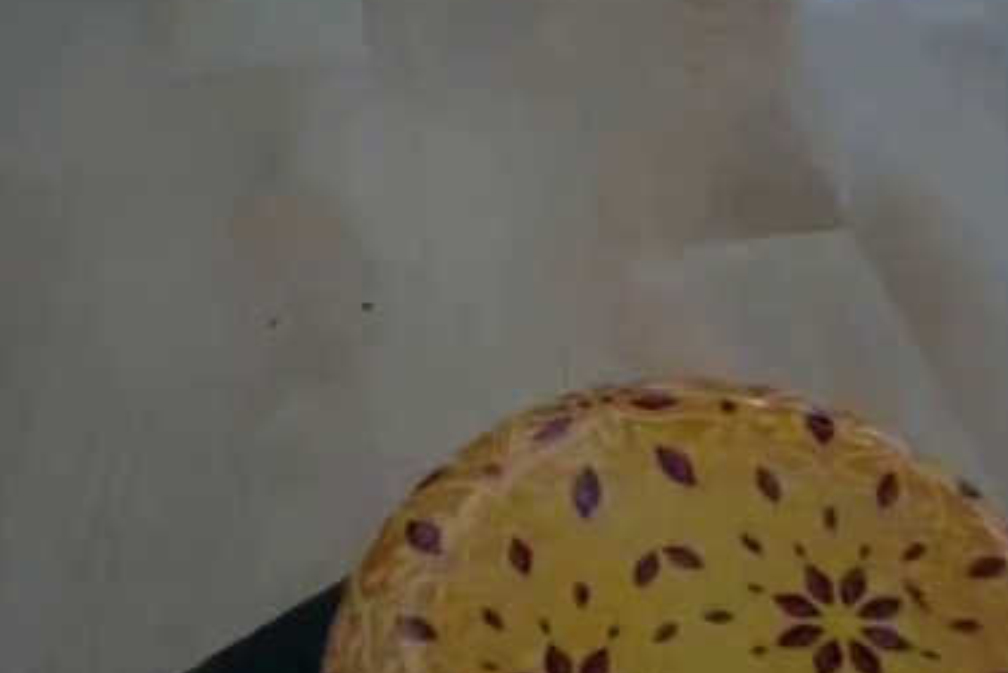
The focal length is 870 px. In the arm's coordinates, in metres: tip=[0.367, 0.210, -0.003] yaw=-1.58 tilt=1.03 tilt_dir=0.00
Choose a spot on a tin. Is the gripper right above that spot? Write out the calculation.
Tin: at (711, 660)
Spot straight below the gripper: (663, 595)
Error right in the picture: about 0.000 m
Error up in the picture: about -0.024 m
Picture right, in the arm's axes = (cos(yaw), sin(yaw)) = (cos(-1.58), sin(-1.58)) = (-0.009, -1.000)
Picture up, in the arm's axes = (-sin(yaw), cos(yaw)) = (1.000, -0.009)
Move = error right * picture right + error up * picture up = 0.000 * (-0.009, -1.000) + (-0.024) * (1.000, -0.009) = (-0.024, 0.000) m
New position = tip + move = (0.367, 0.210) + (-0.024, 0.000) = (0.343, 0.210) m
Distance to move = sqrt((-0.024)^2 + 0.000^2) = 0.024 m
Lined up (within 0.02 m)? 0.024 >= 0.02, so no
